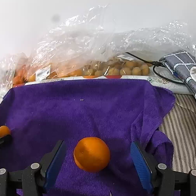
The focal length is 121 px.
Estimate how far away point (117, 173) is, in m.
0.128
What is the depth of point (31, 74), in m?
0.296
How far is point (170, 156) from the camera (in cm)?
10.9
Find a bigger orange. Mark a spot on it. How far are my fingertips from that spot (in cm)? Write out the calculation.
Where the fingertips would meet: at (99, 144), depth ≈ 12.9 cm
Bigger orange: at (91, 154), depth ≈ 11.9 cm
Ahead = object depth - fingertip depth = 11.9 - 12.9 = -1.0 cm
Right of the fingertips ≈ -0.8 cm
Down from the fingertips ≈ 0.8 cm
Straight-line distance = √(ahead² + right² + down²) = √((-1.0)² + (-0.8)² + 0.8²) = 1.5 cm
